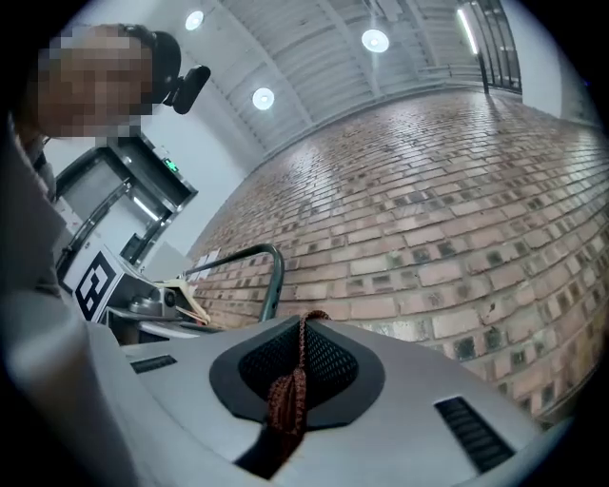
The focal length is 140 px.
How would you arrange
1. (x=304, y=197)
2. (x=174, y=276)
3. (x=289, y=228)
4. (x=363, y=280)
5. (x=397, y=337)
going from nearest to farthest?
1. (x=397, y=337)
2. (x=363, y=280)
3. (x=289, y=228)
4. (x=304, y=197)
5. (x=174, y=276)

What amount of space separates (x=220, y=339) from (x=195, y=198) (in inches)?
122.98

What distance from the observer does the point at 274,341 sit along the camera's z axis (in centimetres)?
8.0

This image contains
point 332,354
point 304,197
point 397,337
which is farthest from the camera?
point 304,197

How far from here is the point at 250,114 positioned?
3.050 m

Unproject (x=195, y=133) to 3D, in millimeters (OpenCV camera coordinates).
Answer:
(-2447, -2395, 2249)

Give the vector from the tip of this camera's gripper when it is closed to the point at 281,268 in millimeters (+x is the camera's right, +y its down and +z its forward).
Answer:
(-37, -4, 146)

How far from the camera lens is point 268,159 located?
136.24 inches

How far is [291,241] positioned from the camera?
0.670 m

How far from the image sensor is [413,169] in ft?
1.757

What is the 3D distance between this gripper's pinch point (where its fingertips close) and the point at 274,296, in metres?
0.118

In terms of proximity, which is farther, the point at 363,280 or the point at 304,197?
the point at 304,197

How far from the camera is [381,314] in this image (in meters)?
0.305

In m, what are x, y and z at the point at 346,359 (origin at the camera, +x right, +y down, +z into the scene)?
(0.021, 0.061, 0.060)

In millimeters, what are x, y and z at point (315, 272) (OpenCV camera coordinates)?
(33, 108, 488)

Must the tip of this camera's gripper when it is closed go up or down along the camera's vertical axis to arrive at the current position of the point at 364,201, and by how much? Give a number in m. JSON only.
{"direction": "up", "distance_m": 0.226}

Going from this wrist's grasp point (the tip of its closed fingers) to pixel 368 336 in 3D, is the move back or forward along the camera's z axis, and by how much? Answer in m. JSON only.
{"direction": "back", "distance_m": 0.033}

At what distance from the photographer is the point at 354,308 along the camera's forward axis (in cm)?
34.8

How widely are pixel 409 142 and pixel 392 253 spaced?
33.43 inches

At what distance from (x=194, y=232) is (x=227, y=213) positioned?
99.8cm

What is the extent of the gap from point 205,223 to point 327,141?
251.3 centimetres

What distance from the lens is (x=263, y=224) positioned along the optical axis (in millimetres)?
963

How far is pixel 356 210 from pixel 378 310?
0.396 m

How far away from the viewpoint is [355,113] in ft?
7.585

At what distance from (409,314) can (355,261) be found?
216mm

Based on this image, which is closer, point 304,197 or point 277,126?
point 304,197

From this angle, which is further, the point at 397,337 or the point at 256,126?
the point at 256,126
